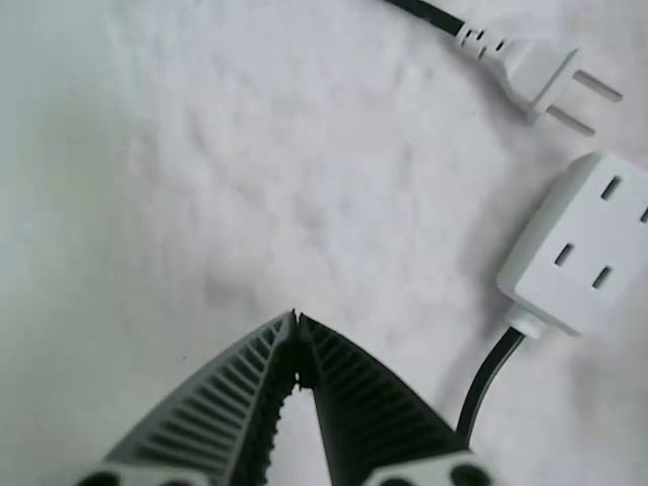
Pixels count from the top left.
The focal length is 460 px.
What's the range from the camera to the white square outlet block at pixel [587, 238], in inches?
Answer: The white square outlet block at pixel [587, 238] sits about 5.0 in away.
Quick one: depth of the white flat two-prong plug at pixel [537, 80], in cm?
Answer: Around 13.9 cm.
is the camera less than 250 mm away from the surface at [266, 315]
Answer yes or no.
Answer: Yes
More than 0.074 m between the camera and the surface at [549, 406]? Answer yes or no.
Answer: Yes
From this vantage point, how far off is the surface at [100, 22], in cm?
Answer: Looks like 17.9 cm.
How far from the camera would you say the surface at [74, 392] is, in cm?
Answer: The camera is 17.7 cm from the surface at [74, 392].
